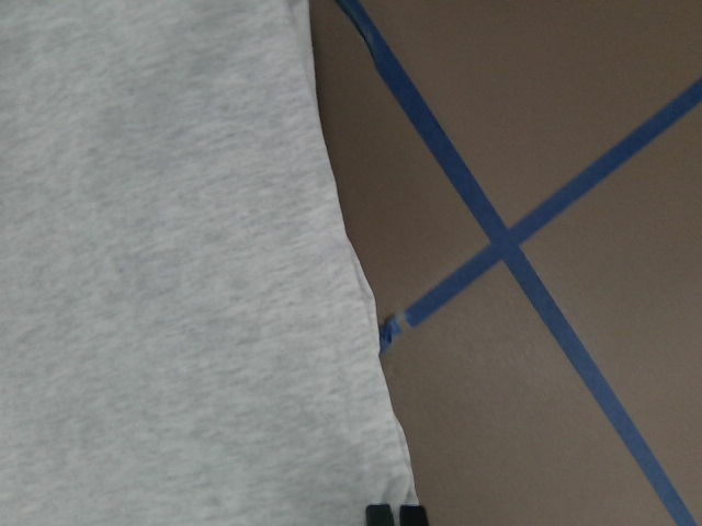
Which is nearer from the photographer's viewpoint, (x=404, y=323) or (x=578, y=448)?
(x=404, y=323)

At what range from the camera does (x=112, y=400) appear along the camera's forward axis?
0.203m

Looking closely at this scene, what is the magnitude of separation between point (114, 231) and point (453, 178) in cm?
14.7

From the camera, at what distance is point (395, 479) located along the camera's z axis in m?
0.189

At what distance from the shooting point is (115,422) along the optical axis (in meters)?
0.203

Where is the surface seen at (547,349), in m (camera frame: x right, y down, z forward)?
(0.099, 0.044, 0.256)

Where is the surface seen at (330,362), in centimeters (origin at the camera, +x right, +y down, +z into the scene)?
(-0.9, 4.0, 20.2)

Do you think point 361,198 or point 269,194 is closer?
point 269,194

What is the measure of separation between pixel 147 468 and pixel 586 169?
0.236 metres

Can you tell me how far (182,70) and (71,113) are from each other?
4.6cm

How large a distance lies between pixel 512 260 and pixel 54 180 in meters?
0.202

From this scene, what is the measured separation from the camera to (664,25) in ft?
0.784

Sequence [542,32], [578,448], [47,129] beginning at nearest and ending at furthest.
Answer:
[47,129], [542,32], [578,448]

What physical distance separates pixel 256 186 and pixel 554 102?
5.63 inches

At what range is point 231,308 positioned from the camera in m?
0.204

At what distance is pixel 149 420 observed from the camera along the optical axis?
203 millimetres

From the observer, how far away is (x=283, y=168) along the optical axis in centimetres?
20.7

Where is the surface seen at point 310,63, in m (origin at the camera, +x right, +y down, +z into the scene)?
(-0.017, -0.082, 0.210)

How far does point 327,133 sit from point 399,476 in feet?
0.466

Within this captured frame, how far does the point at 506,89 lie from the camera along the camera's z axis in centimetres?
23.0

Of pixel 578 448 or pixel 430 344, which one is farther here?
pixel 578 448

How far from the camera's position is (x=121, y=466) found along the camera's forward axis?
0.203 metres

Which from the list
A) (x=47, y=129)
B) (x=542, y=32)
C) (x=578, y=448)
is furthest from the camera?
(x=578, y=448)
